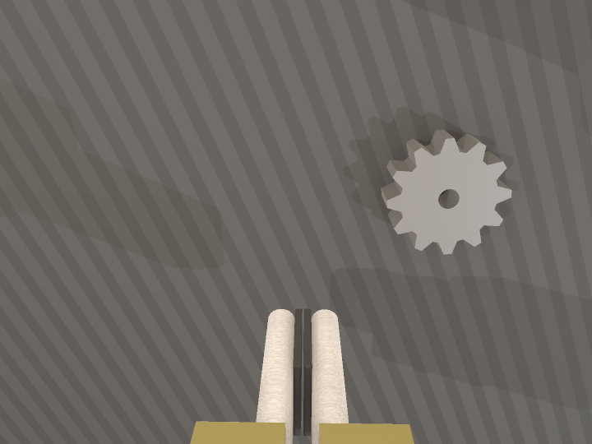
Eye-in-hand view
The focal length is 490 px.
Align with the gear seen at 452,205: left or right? Right
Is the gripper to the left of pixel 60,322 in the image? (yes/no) No
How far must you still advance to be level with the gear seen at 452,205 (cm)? About 2.4 cm
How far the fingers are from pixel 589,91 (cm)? About 11.9 cm
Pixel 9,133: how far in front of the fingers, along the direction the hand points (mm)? About 36 mm
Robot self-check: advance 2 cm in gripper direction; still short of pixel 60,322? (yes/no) Yes
